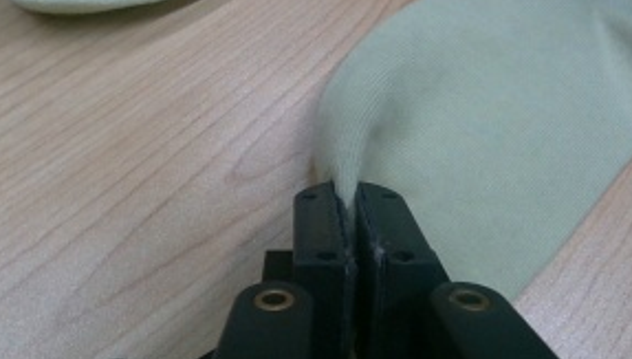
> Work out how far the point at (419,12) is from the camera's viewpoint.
14.2 centimeters
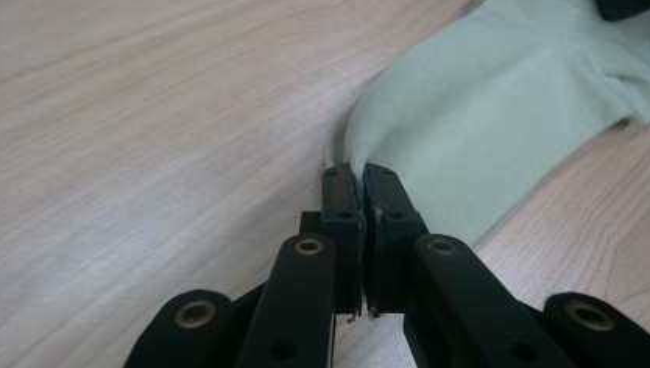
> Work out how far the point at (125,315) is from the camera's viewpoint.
11.5 centimeters
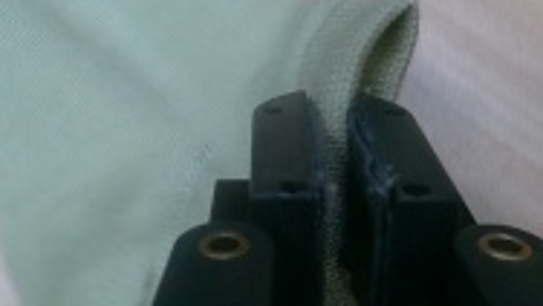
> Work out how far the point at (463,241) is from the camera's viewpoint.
7.3 centimeters
